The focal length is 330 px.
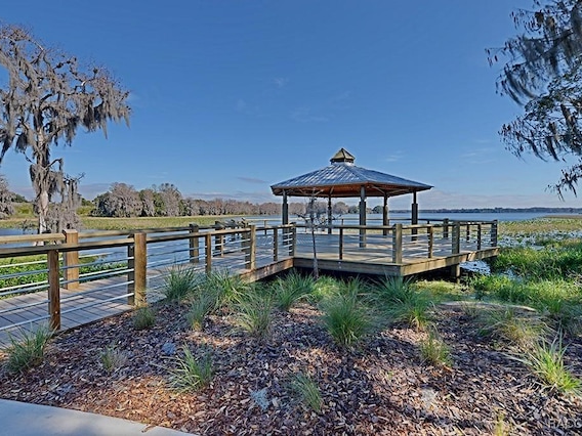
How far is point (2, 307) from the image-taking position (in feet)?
14.4

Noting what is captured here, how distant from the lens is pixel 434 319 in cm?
348

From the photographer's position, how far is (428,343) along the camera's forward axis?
8.87ft

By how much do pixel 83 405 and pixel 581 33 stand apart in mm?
6707

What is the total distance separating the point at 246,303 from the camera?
357 cm

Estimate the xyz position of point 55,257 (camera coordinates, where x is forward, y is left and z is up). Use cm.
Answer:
(353, 250, -42)

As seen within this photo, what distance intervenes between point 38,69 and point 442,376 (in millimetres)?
15061

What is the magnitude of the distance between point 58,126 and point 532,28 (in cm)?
1371

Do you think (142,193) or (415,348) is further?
(142,193)

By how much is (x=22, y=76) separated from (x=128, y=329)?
12253mm

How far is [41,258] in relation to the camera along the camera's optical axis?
10.4 metres

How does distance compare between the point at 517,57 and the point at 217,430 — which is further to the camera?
the point at 517,57

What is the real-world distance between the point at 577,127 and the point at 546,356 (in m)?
5.31

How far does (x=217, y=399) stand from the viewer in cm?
234

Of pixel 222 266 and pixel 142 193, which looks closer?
pixel 222 266

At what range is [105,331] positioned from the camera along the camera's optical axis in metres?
3.56

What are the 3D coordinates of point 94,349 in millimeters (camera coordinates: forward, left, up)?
(3122, 1848, -1241)

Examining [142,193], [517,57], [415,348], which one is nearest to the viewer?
[415,348]

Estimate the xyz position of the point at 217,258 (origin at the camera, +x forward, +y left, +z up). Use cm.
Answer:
(844, 187, -104)

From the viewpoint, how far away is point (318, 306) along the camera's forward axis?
3.80m

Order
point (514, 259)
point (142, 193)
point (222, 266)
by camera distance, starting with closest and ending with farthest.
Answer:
point (222, 266) < point (514, 259) < point (142, 193)

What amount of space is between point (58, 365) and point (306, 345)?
214 cm

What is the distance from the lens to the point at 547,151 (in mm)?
6044
